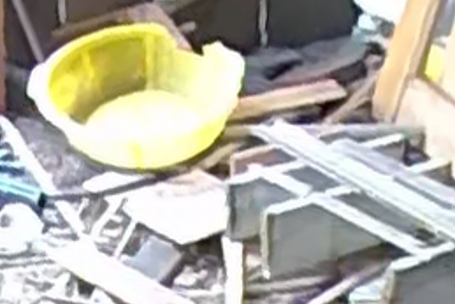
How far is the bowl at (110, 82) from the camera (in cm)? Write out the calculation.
Endpoints: (26, 91), (241, 91)
Actual span ≈ 32.4 cm
Span in the image = 241 - 26 = 215 px
Focal length ≈ 1180 px
Depth = focal length · actual span / span in the image = 1180 · 32.4 / 215 = 177.8 cm
